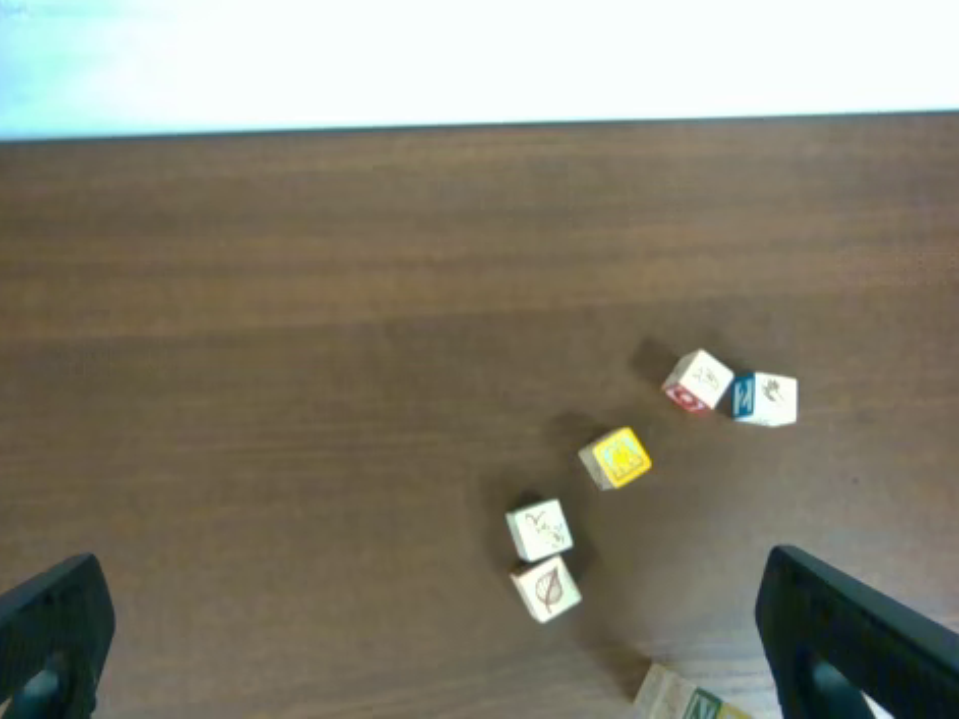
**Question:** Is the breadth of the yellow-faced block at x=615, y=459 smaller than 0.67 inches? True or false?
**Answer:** False.

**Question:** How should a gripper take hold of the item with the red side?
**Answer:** Grip it gently on two opposite sides, taking care not to knock its close neighbour.

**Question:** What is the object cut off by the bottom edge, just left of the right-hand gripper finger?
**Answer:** A toy block

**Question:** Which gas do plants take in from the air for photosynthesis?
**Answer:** Carbon dioxide

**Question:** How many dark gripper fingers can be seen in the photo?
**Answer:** Two

